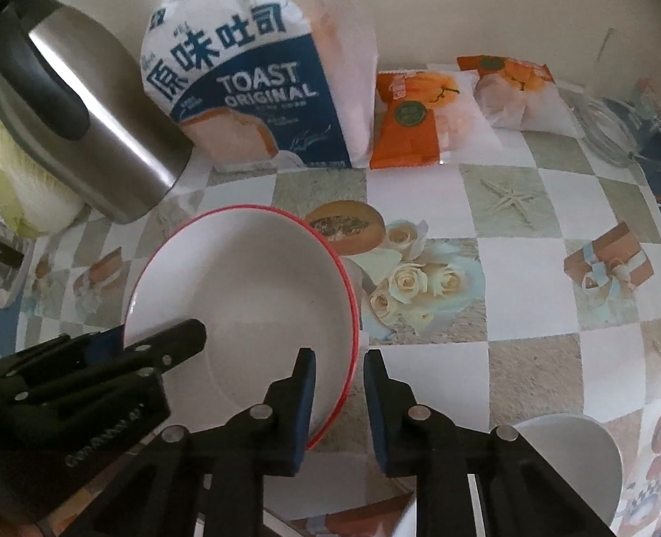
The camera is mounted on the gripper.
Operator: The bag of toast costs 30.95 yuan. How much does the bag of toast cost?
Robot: The bag of toast costs 30.95 yuan.
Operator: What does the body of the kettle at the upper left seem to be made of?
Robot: It seems to be made of brushed metal, probably stainless steel.
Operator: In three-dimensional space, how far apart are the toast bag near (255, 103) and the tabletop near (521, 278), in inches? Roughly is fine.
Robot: approx. 7 inches
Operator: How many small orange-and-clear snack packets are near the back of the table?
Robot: There are two small orange-and-clear packets.
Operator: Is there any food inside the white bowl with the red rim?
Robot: No, it's empty.
